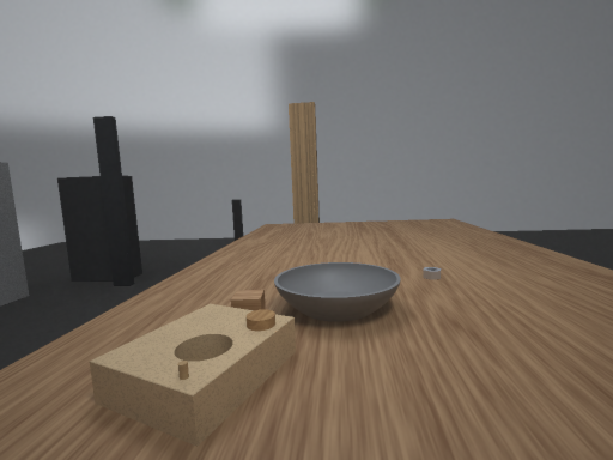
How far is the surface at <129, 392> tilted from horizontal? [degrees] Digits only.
90
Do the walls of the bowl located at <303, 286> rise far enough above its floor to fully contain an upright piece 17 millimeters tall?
Yes
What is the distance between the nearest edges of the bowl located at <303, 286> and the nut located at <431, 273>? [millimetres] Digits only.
110
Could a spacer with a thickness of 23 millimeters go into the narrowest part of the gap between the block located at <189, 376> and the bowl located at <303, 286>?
Yes
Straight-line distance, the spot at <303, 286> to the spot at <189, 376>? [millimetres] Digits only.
255
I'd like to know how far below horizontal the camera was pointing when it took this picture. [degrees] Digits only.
8
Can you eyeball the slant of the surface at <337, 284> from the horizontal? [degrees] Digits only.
43
